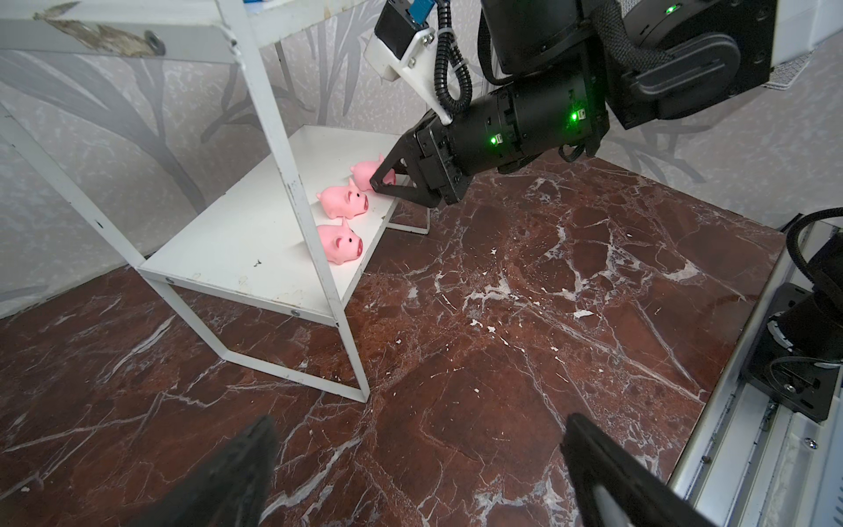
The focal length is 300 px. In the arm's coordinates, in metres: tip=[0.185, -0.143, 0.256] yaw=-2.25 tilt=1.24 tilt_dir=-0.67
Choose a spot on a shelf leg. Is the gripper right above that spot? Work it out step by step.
Shelf leg: pixel (247, 55)
Spot straight below the gripper: (424, 524)
Offset right in the picture ~ -0.062 m
Offset up in the picture ~ 0.102 m
Picture right, in the arm's axes = (cos(yaw), sin(yaw)) = (cos(-2.25), sin(-2.25)) = (-0.628, -0.778)
Picture up, in the arm's axes = (-sin(yaw), cos(yaw)) = (0.778, -0.628)
Move = offset right * picture right + offset up * picture up = -0.062 * (-0.628, -0.778) + 0.102 * (0.778, -0.628) = (0.118, -0.016) m
Goal = tip + move = (0.185, -0.143) + (0.118, -0.016) = (0.303, -0.159) m
Distance to move = sqrt(0.118**2 + (-0.016)**2) = 0.119 m
Lined up (within 0.02 m)? 0.119 >= 0.02, so no
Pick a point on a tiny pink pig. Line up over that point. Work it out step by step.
Tiny pink pig: pixel (340, 242)
Spot straight below the gripper: (424, 524)
Offset right in the picture ~ -0.065 m
Offset up in the picture ~ 0.157 m
Picture right, in the arm's axes = (cos(yaw), sin(yaw)) = (cos(-2.25), sin(-2.25)) = (-0.628, -0.778)
Picture up, in the arm's axes = (-sin(yaw), cos(yaw)) = (0.778, -0.628)
Move = offset right * picture right + offset up * picture up = -0.065 * (-0.628, -0.778) + 0.157 * (0.778, -0.628) = (0.163, -0.048) m
Goal = tip + move = (0.185, -0.143) + (0.163, -0.048) = (0.348, -0.191) m
Distance to move = sqrt(0.163**2 + (-0.048)**2) = 0.170 m
Lined up before moving (within 0.02 m)? 0.170 >= 0.02, so no
